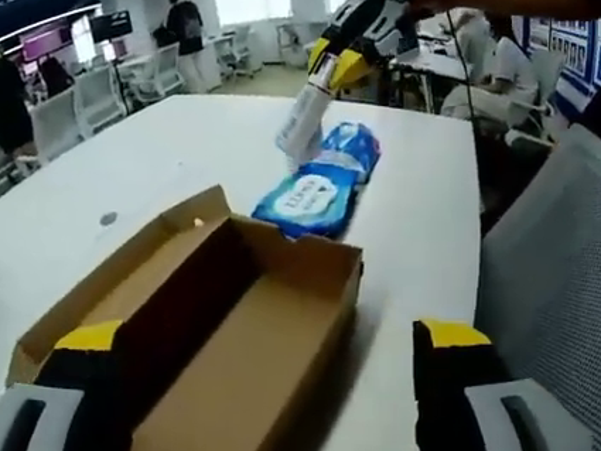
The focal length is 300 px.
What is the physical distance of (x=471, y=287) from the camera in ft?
1.07

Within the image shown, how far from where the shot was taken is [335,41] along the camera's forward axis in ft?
0.93

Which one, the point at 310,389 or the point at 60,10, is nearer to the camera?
the point at 310,389

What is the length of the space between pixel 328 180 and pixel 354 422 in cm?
34.8

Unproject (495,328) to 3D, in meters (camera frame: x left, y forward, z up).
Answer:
(-0.231, 0.282, -0.127)

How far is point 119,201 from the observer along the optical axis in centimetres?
52.1

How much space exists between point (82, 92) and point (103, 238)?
230.8 cm

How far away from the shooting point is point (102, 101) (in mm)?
2118

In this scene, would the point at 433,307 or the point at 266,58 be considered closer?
the point at 433,307

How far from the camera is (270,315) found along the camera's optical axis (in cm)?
32.4

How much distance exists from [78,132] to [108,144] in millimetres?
1431

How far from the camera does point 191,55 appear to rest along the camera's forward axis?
118.24 inches

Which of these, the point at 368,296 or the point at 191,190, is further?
the point at 191,190

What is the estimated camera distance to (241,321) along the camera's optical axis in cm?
31.9

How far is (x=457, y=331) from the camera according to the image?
0.328 ft

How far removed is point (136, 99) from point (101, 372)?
356.9cm

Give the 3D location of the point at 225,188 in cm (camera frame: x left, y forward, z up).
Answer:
(13.7, 53.1, 6.6)

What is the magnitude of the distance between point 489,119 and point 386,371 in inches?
67.88

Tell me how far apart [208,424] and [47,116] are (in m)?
2.07

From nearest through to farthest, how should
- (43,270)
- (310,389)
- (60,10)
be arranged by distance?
(310,389)
(43,270)
(60,10)

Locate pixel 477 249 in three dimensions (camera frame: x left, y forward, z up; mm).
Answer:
(-251, 371, -40)

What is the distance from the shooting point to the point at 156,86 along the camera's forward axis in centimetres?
262.8

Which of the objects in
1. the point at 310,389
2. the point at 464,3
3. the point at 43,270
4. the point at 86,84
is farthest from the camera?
the point at 86,84
